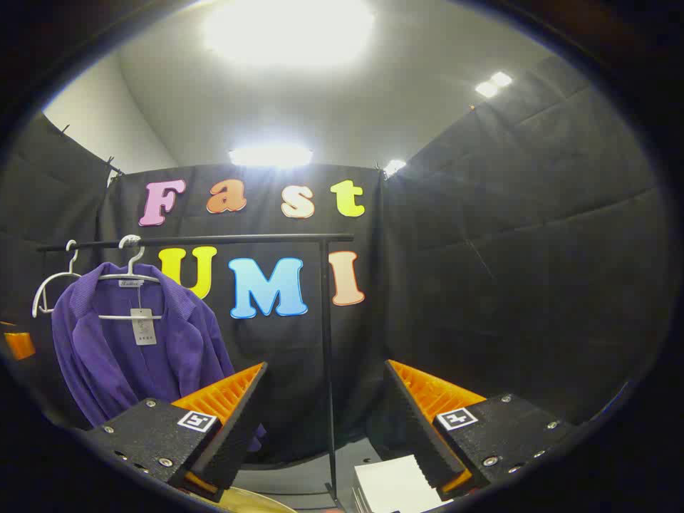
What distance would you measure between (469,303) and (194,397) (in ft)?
2.635

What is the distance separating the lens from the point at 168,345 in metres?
0.334

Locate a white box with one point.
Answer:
(394, 484)

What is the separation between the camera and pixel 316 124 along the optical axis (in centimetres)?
217.4

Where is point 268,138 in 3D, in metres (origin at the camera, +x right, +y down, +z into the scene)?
(-0.851, -1.620, 2.317)

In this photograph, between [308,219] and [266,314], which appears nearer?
[266,314]

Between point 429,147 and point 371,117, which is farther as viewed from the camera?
point 371,117

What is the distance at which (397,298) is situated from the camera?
1.050m

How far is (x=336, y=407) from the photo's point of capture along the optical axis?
0.933m

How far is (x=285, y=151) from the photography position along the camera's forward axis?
2599 mm

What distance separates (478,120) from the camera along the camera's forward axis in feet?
1.976

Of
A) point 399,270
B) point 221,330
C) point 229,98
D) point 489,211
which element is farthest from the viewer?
point 229,98

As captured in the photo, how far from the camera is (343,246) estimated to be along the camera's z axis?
3.740ft

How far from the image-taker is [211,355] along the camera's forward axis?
15.83 inches

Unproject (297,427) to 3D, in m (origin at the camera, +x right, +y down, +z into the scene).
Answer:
(-0.202, 0.952, 0.811)

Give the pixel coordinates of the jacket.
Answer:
(134,356)

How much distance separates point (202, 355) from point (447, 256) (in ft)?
2.801

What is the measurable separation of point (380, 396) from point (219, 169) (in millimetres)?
1717

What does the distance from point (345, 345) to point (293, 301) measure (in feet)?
1.127
